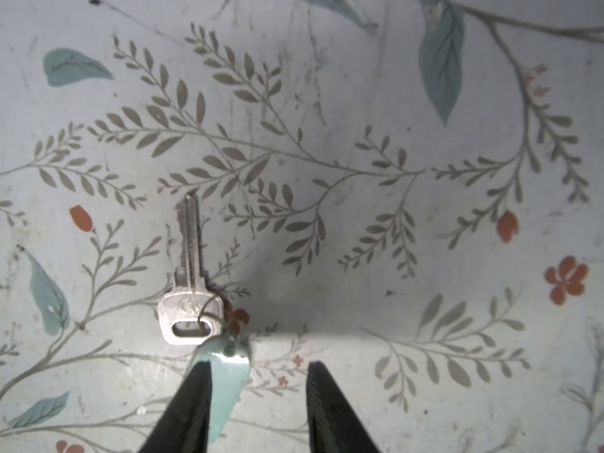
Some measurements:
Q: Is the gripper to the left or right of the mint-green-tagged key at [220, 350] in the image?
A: right
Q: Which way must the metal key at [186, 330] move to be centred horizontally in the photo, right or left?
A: right
